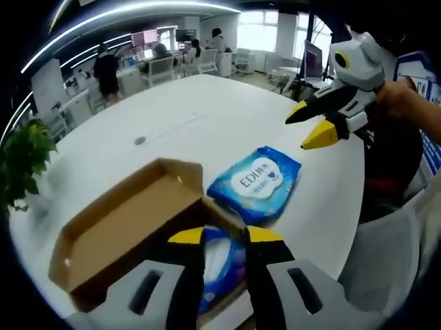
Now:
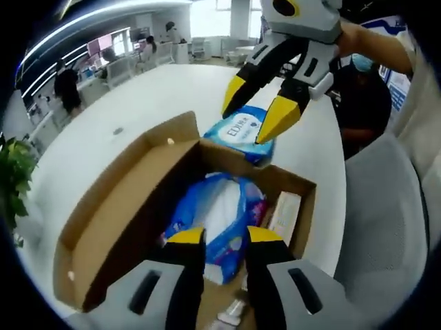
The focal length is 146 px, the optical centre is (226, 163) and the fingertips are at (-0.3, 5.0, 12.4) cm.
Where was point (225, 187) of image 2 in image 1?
[217, 245]
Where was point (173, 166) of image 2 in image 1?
[175, 215]
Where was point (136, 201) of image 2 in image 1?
[139, 230]
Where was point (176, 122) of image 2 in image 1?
[186, 167]
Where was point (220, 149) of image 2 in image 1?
[219, 214]
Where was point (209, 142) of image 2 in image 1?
[210, 202]
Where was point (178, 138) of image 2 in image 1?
[185, 182]
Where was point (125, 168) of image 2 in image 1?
[135, 188]
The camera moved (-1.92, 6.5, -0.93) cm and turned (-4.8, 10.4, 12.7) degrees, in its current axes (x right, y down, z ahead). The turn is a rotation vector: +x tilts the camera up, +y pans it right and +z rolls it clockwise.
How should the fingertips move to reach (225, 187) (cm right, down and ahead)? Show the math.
Match in image 1: (217, 245)
Lens distortion: too large to triangulate
Depth: about 18.9 cm
Right of the camera = (x - centre x) * depth / focal length = (225 - 226) * 18.9 / 146 = -0.1 cm
Down from the camera = (y - centre y) * depth / focal length = (187 - 163) * 18.9 / 146 = 3.1 cm
Offset = (right, down, depth) - fingertips = (-0.1, 3.1, 18.9) - (-0.3, 5.0, 12.4) = (0.2, -1.9, 6.5) cm
If I closed now, would that point be between the fingertips? no
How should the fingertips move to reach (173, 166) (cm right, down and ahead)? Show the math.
Match in image 1: (175, 215)
Lens distortion: too large to triangulate
Depth: about 15.2 cm
Right of the camera: about -5.8 cm
Down from the camera: about 0.2 cm
Offset = (right, down, depth) - fingertips = (-5.8, 0.2, 15.2) - (-0.3, 5.0, 12.4) = (-5.5, -4.8, 2.8) cm
If I closed now, would that point be between the fingertips? no
